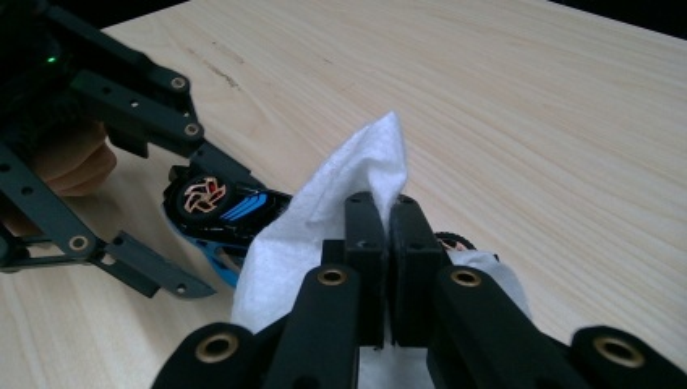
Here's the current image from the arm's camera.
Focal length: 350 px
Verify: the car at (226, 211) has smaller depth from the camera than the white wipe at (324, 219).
Nope.

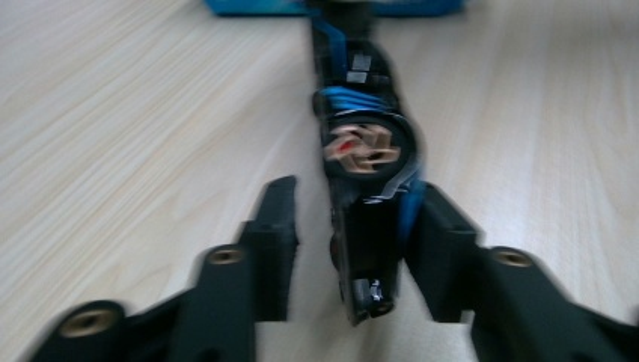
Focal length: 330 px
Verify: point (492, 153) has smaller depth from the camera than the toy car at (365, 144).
Nope.

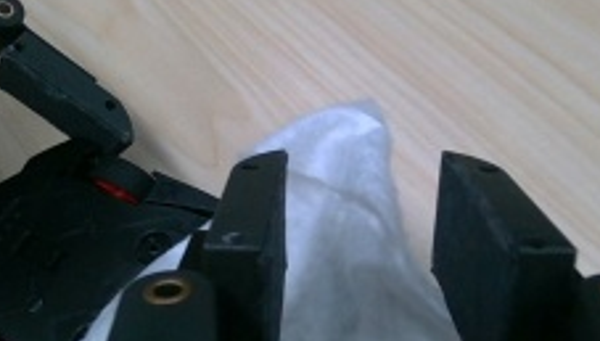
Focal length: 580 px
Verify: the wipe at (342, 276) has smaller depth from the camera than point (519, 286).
Nope.

